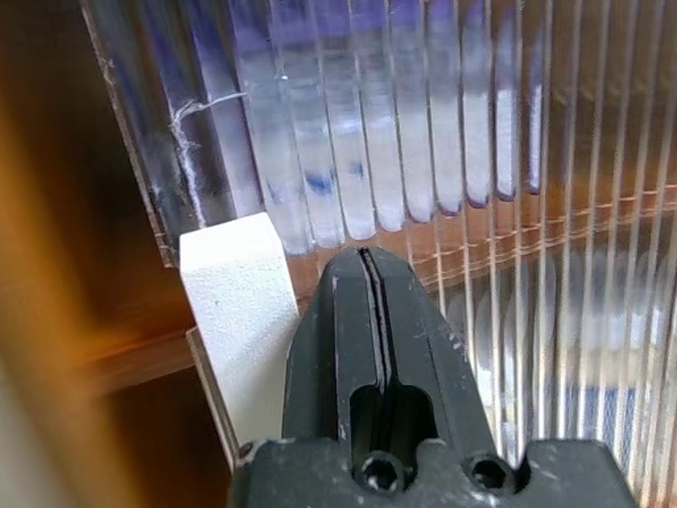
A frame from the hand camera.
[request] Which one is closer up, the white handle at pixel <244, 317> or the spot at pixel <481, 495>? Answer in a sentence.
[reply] In the comparison between the white handle at pixel <244, 317> and the spot at pixel <481, 495>, the closer to the camera is the spot at pixel <481, 495>.
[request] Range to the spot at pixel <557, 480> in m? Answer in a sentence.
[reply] The spot at pixel <557, 480> sits 0.064 meters from the camera.
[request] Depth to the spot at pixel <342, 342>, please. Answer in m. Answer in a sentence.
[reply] The z-distance from the camera to the spot at pixel <342, 342> is 0.082 meters.
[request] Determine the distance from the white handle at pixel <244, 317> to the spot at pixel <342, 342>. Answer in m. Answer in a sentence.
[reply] From the white handle at pixel <244, 317> to the spot at pixel <342, 342> it is 0.019 meters.
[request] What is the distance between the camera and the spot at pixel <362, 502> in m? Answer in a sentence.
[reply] The z-distance from the camera to the spot at pixel <362, 502> is 0.062 meters.
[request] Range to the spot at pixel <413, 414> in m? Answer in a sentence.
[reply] Seen from the camera, the spot at pixel <413, 414> lies at a depth of 0.075 meters.
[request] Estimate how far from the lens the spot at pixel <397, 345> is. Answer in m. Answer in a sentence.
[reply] The spot at pixel <397, 345> is at a depth of 0.080 meters.
